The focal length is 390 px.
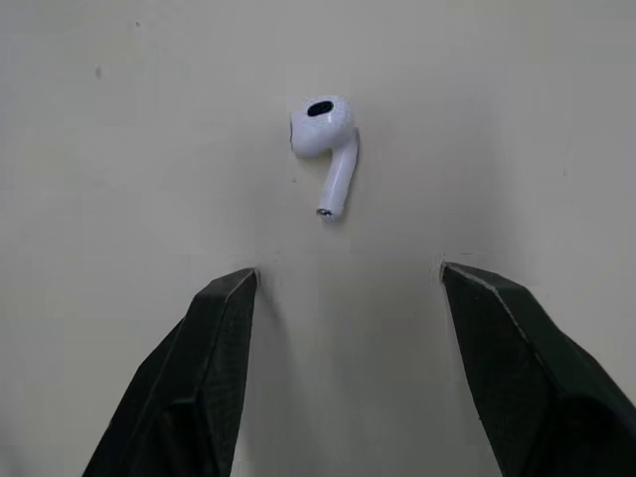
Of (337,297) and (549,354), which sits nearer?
(549,354)

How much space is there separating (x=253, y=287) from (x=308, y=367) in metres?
0.026

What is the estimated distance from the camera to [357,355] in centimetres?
10.4

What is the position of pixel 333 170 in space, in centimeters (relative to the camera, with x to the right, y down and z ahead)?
(0.3, -1.8, 10.1)

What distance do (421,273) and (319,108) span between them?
5.1 cm

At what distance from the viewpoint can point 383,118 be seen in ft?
0.337

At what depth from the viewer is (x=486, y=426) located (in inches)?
3.04

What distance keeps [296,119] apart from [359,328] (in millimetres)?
57

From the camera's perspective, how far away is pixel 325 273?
10.4 cm

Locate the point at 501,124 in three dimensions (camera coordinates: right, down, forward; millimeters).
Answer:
(49, -31, 104)

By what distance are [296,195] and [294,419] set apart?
2.36 inches

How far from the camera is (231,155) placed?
0.104 m

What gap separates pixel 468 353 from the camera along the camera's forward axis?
0.085 meters

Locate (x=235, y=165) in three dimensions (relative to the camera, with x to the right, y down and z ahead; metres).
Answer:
(-0.023, -0.020, 0.104)

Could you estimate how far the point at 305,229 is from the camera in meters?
0.104

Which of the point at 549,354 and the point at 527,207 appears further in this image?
the point at 527,207

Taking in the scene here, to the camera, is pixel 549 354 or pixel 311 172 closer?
pixel 549 354

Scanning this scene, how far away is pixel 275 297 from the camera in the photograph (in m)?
0.105

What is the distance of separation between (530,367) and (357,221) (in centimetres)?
5.4

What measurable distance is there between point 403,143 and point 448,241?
0.029 metres

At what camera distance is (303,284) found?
10.4 cm
